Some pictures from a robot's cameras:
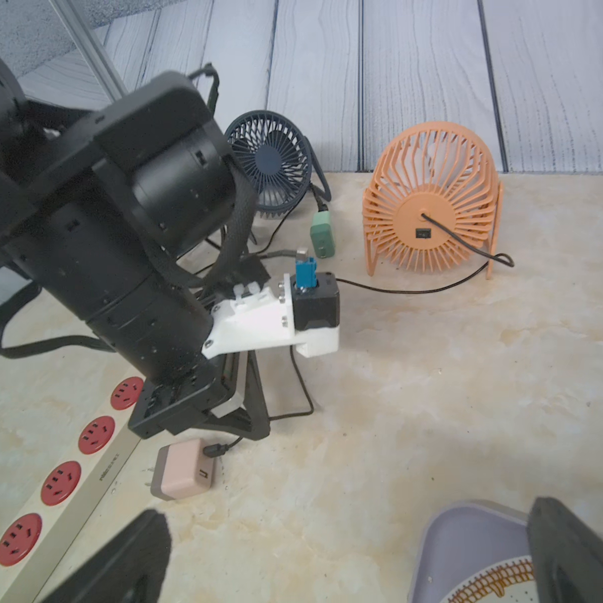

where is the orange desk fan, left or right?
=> right
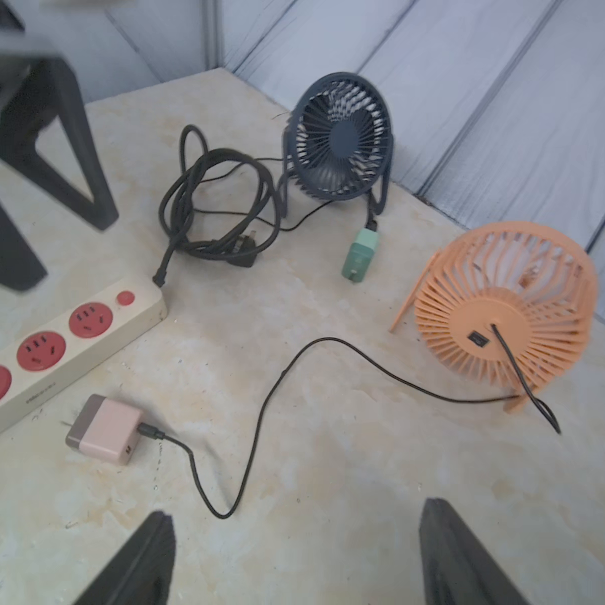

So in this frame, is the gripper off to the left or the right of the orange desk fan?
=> left
